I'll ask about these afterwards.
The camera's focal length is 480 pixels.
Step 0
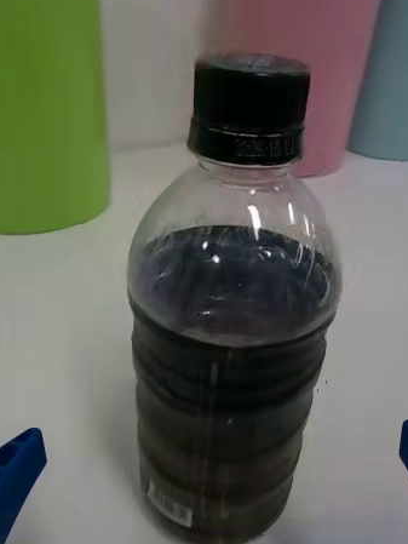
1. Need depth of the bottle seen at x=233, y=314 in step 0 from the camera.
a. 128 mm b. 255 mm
a. 128 mm
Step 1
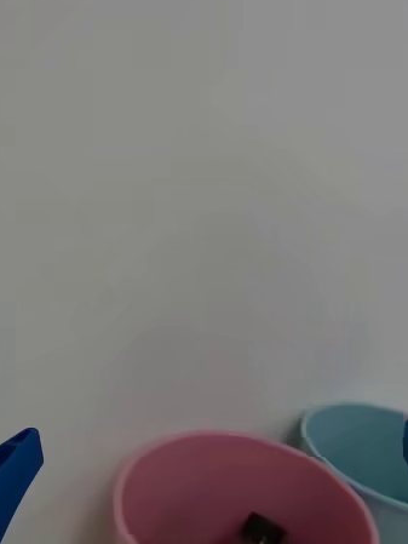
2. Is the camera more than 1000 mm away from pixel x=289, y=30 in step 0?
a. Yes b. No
b. No
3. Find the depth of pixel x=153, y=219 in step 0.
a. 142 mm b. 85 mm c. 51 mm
a. 142 mm
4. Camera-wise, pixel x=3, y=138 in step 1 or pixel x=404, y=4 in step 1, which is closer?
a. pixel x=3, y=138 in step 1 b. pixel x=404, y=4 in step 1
a. pixel x=3, y=138 in step 1
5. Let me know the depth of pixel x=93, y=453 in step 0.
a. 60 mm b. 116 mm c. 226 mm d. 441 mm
c. 226 mm
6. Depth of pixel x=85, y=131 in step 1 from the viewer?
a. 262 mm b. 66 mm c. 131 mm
a. 262 mm
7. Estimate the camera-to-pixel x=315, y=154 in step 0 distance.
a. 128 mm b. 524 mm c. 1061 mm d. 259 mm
b. 524 mm
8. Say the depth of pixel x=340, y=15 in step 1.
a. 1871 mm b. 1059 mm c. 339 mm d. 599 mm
c. 339 mm
